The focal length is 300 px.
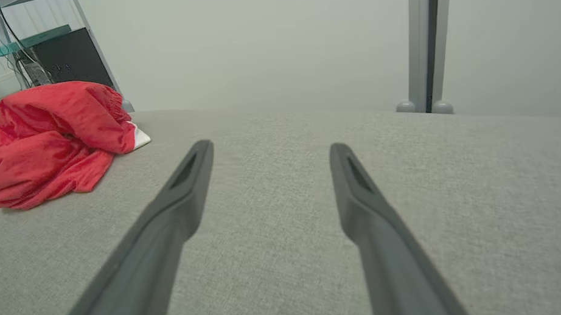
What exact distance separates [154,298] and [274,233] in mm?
180

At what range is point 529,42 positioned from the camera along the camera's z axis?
1.578 ft

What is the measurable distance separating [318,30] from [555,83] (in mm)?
438

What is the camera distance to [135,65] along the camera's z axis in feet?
3.07

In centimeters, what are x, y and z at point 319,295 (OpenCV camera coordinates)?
(2.4, 8.6, 19.2)

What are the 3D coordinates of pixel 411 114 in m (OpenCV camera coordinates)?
(0.163, -0.054, 0.369)

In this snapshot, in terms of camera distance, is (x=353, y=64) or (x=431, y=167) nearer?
(x=431, y=167)

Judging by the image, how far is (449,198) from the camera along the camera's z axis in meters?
0.23

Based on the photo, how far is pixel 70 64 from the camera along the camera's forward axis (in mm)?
1811

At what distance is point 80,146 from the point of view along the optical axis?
39.2 centimetres

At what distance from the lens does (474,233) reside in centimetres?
20.4

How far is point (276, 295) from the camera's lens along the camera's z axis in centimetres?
19.8

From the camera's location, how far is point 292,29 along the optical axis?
64.3 centimetres

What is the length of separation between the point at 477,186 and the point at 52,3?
11.291 feet

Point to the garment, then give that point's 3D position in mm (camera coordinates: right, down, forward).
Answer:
(54, 143), at (-283, -18, 361)

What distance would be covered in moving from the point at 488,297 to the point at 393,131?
7.84 inches

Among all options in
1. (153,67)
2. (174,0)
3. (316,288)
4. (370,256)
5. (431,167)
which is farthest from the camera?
(153,67)

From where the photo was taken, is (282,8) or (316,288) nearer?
(316,288)
